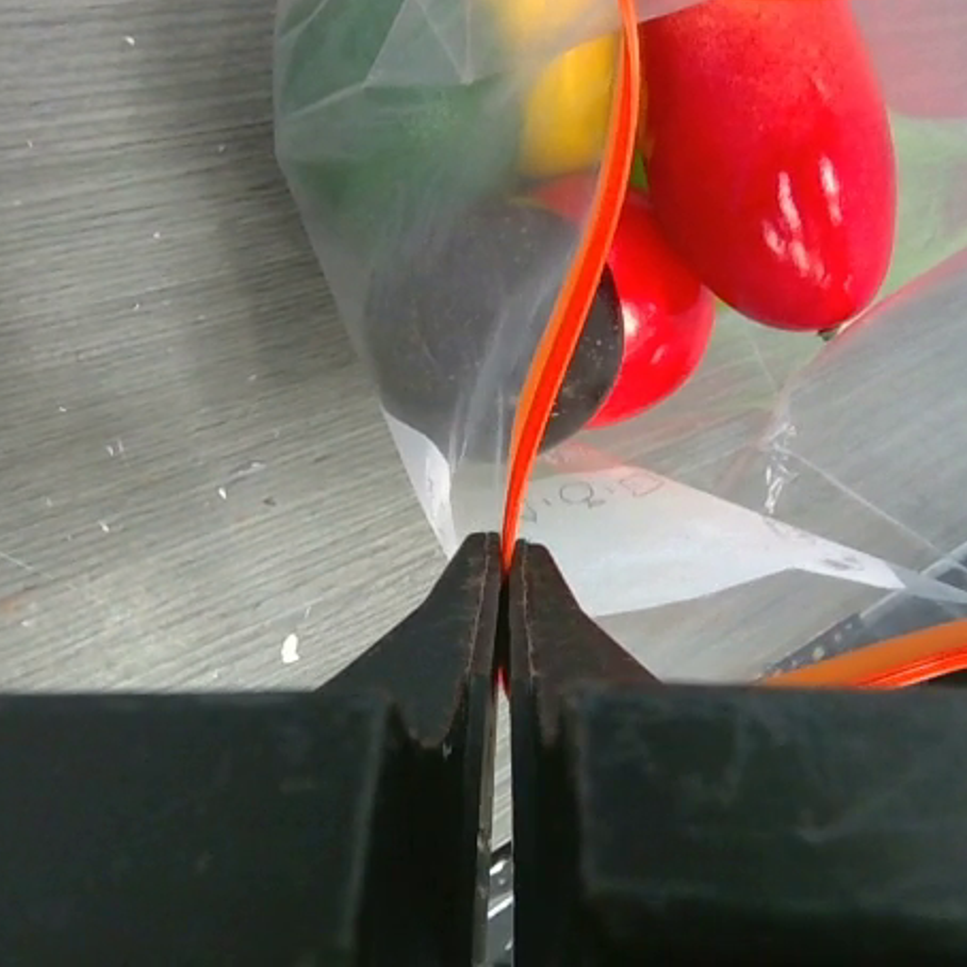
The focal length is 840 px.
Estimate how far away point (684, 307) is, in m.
0.241
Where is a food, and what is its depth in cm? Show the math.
Location: (769, 152)
Edge pixels: (646, 165), (893, 165)
Span in the image = 893 - 646 = 247 px
Real span: about 6.5 cm
Depth = focal length * real span / span in the image = 840 * 6.5 / 247 = 22.1 cm
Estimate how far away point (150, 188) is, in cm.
23.8
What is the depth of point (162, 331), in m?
0.244
